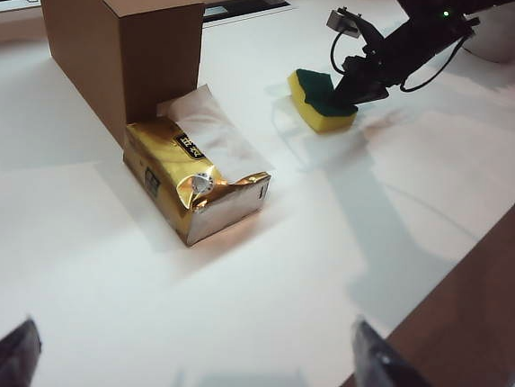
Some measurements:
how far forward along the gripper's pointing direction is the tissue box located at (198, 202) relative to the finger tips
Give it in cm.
25.1 cm
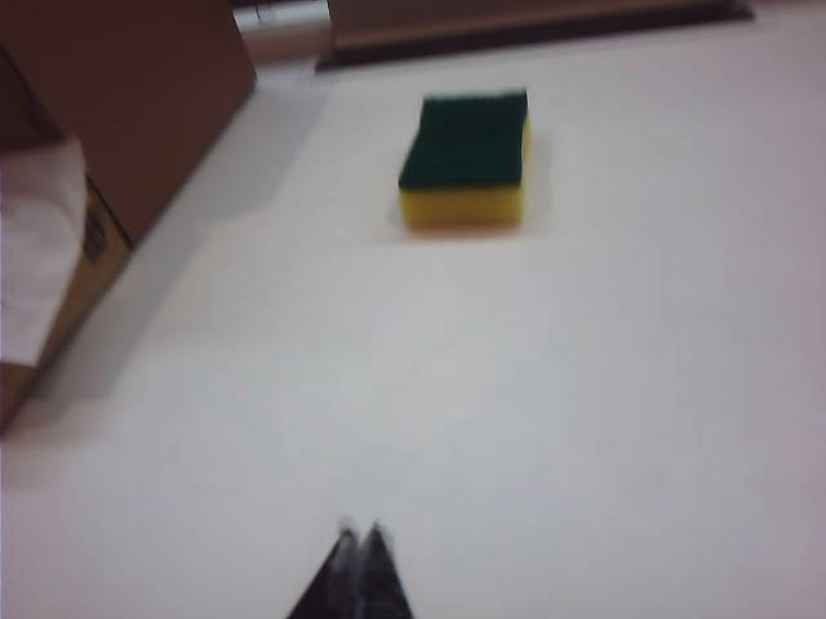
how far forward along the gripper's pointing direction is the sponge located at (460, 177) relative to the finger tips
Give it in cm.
25.6 cm
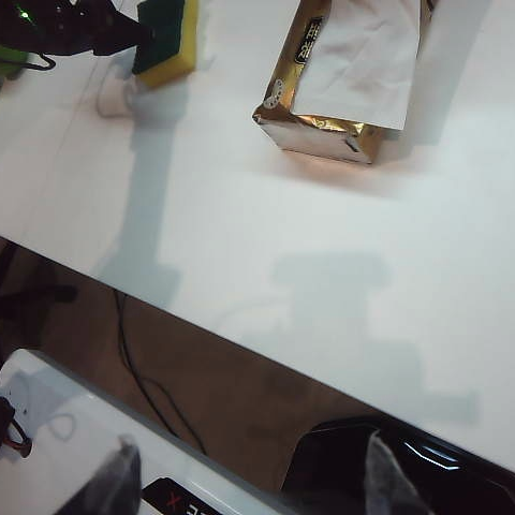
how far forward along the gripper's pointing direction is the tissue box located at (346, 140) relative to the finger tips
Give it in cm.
29.7 cm
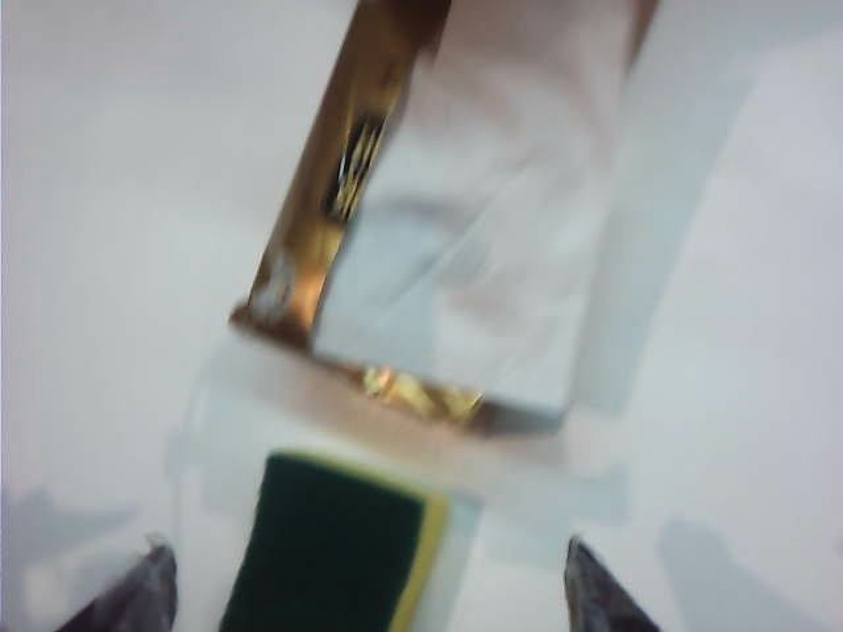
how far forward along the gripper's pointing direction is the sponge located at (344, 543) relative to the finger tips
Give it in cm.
8.3 cm
